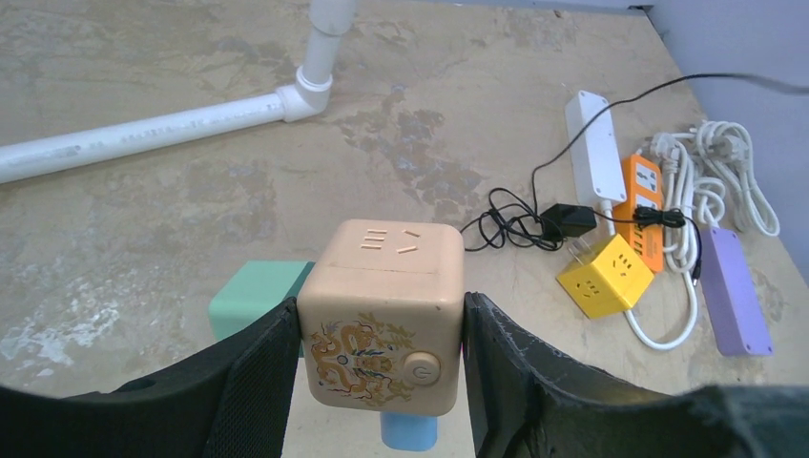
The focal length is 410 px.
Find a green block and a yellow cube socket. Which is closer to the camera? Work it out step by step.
Green block: pixel (268, 281), depth ~ 15.5 cm
Yellow cube socket: pixel (605, 281), depth ~ 39.3 cm
Comparison: 15.5 < 39.3
Closer to the camera: green block
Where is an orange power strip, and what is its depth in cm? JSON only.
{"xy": [641, 172], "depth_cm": 51.5}
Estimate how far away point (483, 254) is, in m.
0.429
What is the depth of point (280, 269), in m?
0.164
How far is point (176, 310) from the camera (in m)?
0.315
